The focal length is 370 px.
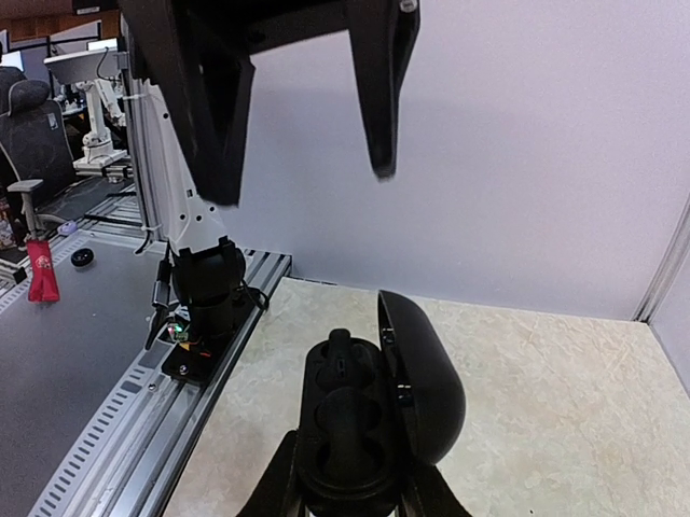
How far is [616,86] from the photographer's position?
0.408 m

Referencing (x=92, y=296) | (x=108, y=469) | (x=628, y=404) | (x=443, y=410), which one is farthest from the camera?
(x=92, y=296)

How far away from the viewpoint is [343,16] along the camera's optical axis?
0.118 metres

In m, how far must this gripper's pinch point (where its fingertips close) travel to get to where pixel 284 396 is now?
0.344

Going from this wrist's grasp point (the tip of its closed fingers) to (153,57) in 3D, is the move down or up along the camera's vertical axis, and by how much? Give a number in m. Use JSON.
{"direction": "up", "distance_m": 0.109}

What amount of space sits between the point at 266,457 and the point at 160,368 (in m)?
0.188

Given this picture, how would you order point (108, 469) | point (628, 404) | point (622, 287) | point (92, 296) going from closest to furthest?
point (108, 469) < point (628, 404) < point (92, 296) < point (622, 287)

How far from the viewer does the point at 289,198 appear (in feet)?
2.007

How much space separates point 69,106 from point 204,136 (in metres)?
3.679

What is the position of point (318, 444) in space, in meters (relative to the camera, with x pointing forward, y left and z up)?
(0.075, 0.006, -0.042)

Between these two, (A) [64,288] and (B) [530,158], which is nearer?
(B) [530,158]

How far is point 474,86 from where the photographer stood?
1.516ft

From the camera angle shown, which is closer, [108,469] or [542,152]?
[108,469]

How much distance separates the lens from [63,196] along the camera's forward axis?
1.674 meters

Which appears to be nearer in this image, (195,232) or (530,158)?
(195,232)

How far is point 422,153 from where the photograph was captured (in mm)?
529

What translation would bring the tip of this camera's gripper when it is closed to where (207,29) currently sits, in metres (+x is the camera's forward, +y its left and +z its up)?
(0.004, 0.046, 0.126)

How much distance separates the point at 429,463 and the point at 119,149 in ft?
4.650

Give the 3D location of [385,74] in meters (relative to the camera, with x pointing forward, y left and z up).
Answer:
(0.079, -0.009, 0.043)

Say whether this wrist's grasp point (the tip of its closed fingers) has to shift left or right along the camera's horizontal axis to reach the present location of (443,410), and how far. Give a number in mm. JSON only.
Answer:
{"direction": "right", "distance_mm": 18}

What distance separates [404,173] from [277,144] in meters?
0.207

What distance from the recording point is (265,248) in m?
0.674

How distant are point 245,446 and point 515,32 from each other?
2.034 feet

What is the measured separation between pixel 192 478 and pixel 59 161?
7.482ft

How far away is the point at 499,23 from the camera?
1.334 ft

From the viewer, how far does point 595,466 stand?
31.7 cm

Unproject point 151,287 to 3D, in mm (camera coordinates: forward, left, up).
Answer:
(561, 329, -51)
